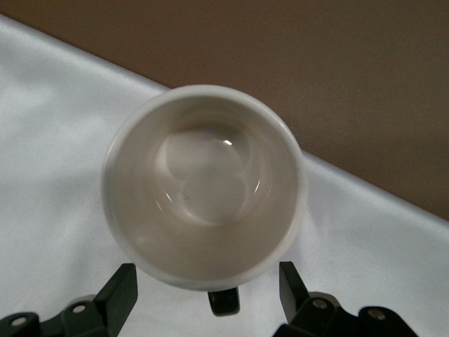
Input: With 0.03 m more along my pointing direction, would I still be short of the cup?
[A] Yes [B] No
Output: [A] Yes
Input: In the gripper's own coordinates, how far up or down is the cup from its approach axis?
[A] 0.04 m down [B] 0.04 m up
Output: [B] 0.04 m up
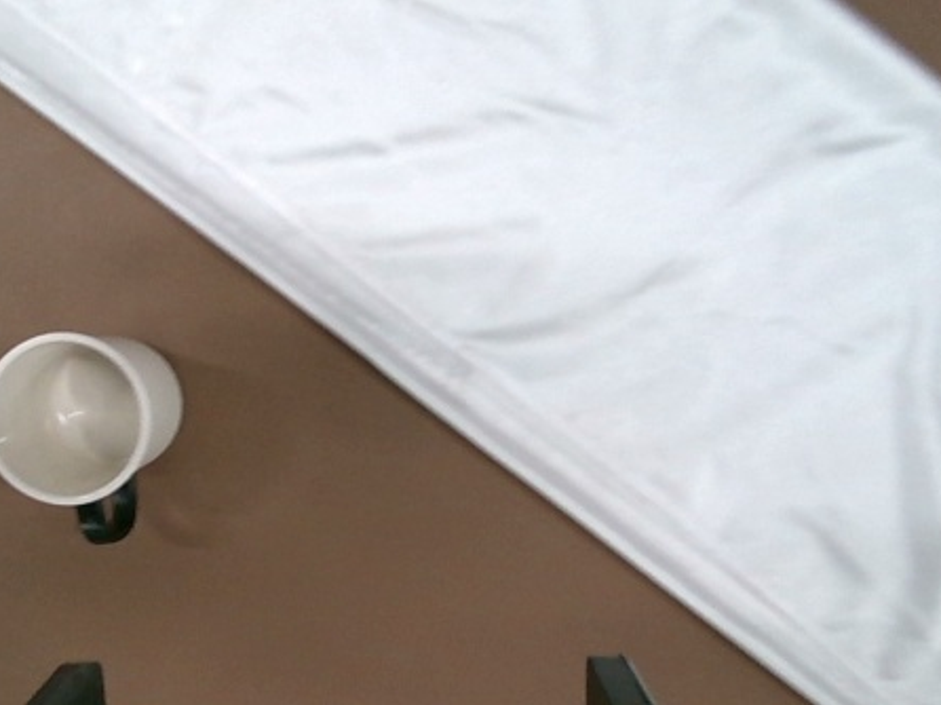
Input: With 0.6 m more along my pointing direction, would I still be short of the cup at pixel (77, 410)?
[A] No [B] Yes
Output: [A] No
